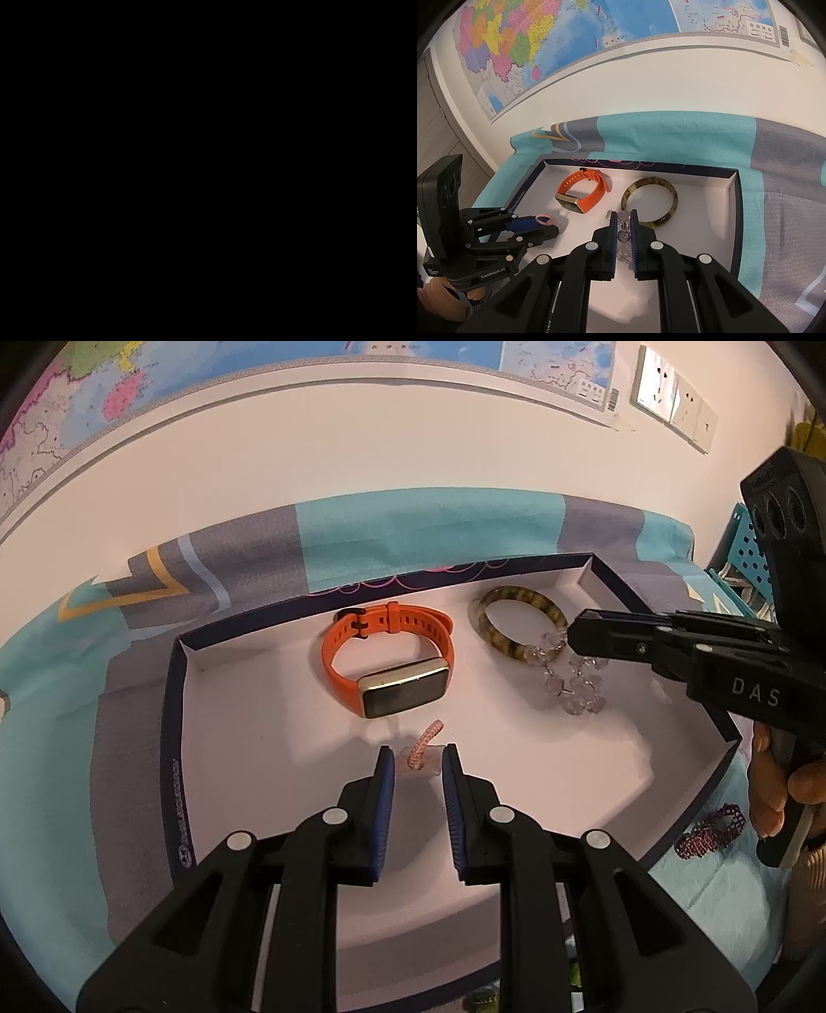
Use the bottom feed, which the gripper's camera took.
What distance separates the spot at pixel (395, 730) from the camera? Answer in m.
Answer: Depth: 0.148 metres.
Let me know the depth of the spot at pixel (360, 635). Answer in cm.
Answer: That's 17.8 centimetres.
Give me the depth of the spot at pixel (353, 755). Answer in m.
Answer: Estimated at 0.138 metres.
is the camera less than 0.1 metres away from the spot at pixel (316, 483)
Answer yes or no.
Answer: No.
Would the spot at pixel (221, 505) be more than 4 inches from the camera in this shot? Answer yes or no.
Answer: Yes.
